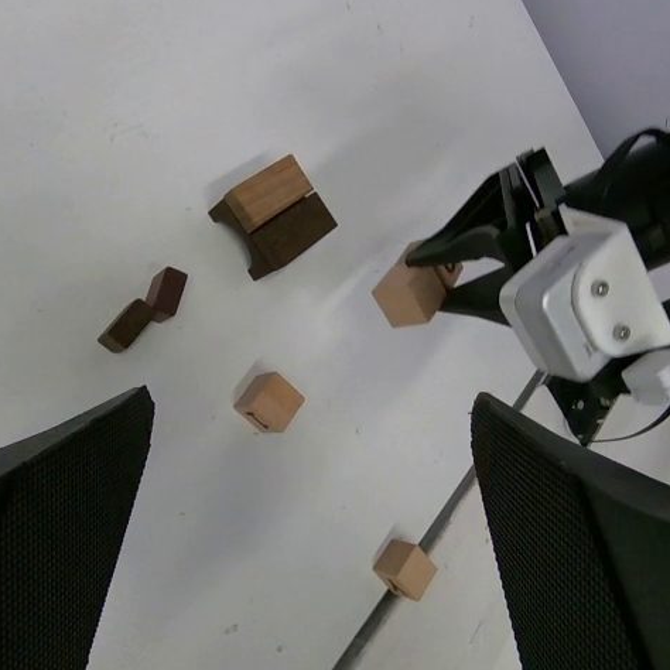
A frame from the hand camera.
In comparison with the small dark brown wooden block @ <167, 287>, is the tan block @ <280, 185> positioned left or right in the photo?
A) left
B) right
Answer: B
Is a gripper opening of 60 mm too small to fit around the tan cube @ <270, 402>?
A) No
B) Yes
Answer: A
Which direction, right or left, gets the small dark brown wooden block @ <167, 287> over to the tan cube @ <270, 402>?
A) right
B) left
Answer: A
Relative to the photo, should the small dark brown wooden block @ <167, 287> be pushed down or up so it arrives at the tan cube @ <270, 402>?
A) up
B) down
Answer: B
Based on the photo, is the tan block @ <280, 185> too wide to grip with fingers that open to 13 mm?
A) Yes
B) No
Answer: A
